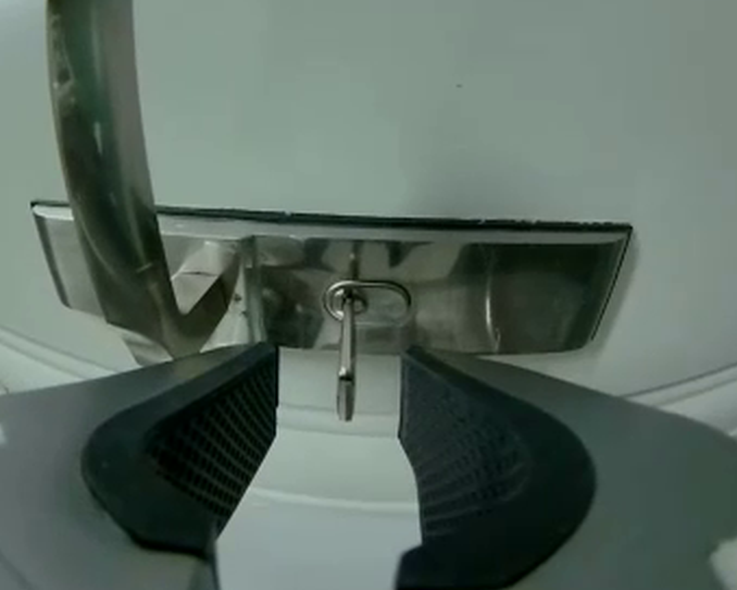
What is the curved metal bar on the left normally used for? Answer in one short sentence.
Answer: It is a handle, normally used for opening or closing something by hand.
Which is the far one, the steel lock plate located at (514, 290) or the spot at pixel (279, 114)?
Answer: The steel lock plate located at (514, 290).
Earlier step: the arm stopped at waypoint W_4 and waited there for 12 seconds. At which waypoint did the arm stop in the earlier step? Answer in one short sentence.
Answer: The arm stopped at waypoint W_4.
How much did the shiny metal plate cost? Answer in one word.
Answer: Unknown
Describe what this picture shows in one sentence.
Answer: Two dark, textured gripper fingers are in front of a shiny metal plate on a pale surface, with a curved metal handle on the left and a small metal piece sticking out of the plate near the middle.
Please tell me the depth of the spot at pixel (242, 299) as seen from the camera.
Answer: 0.14m.
